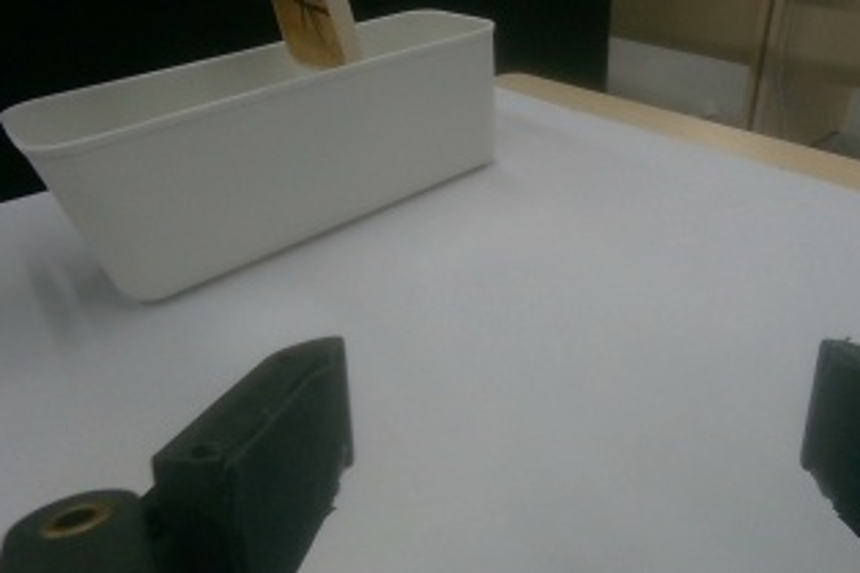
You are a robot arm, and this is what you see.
Along its longest axis, the white bin located at (209, 157) measures two hundred fifty-six millimetres.
In camera coordinates, the white bin located at (209, 157) has a depth of three hundred ten millimetres.
